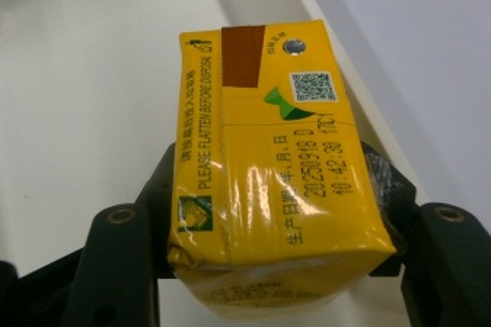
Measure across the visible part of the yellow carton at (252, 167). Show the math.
True size ≈ 4.4 cm
Opposite edges: (174, 192), (357, 135)
Size in the image = sqrt((357 - 174)^2 + (192 - 135)^2) = 192 px
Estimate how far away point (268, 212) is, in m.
0.067
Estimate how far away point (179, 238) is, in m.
0.065
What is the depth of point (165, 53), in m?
0.211
